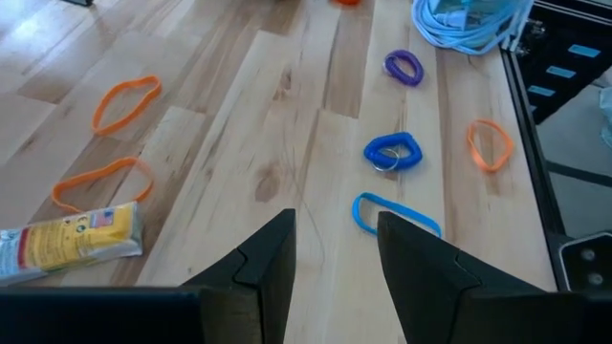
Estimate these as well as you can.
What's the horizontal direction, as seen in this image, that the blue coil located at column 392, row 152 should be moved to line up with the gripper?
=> left
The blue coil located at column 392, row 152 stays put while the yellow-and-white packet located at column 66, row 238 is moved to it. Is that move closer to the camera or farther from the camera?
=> farther
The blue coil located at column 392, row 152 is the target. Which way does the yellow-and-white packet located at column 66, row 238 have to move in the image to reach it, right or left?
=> right
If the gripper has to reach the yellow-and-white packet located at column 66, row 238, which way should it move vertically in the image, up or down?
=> down
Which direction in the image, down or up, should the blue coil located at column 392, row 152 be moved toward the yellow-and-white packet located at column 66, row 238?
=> down
